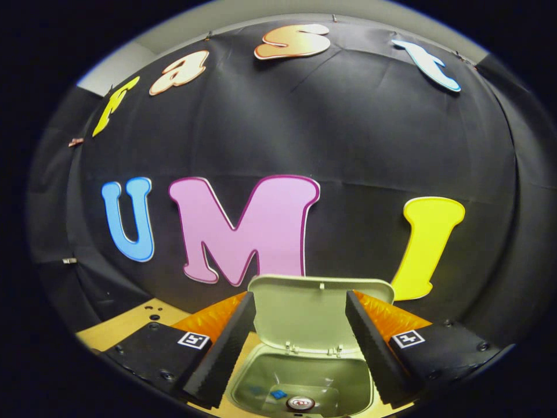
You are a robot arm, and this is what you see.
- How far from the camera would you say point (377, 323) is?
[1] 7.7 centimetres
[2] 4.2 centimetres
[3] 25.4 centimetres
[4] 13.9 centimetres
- 1
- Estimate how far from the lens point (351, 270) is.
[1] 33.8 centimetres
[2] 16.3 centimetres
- 1
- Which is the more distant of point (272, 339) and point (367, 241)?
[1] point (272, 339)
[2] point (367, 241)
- 2
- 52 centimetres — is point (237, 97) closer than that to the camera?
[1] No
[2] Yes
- 2
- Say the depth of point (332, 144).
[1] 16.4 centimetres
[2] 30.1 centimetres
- 2
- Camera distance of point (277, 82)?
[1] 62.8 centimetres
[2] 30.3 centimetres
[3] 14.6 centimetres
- 2
